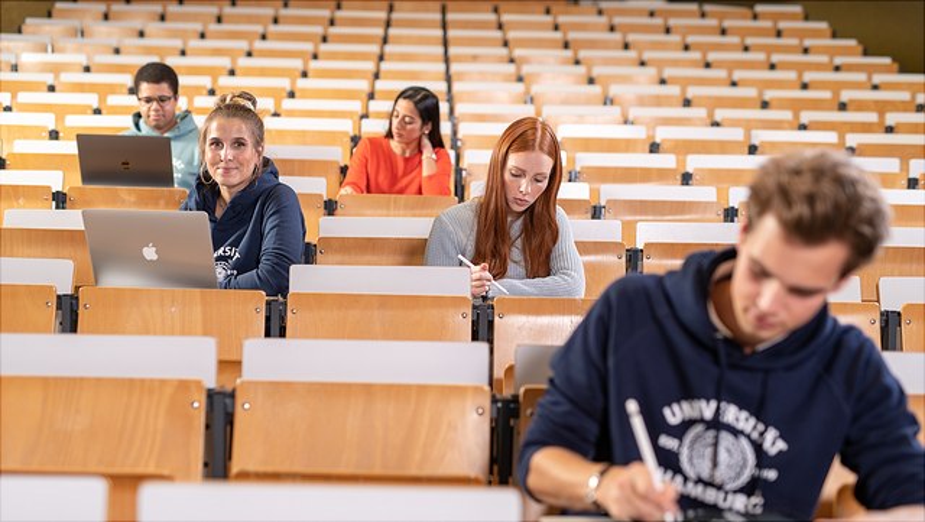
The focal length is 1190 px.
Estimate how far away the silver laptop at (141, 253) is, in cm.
285.0
